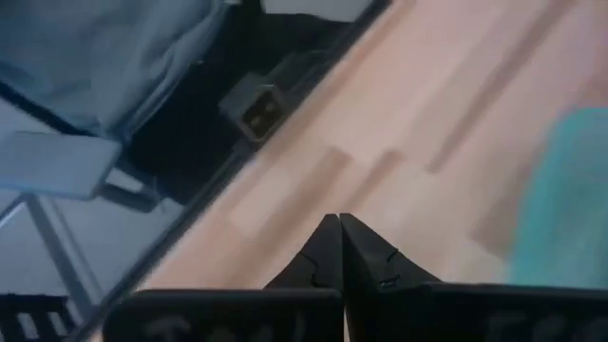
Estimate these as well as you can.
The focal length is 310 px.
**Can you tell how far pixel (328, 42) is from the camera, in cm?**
32.0 cm

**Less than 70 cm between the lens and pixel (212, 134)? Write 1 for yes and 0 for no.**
1

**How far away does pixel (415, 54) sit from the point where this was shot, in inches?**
11.4 in

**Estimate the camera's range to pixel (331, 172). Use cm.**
26.7 cm

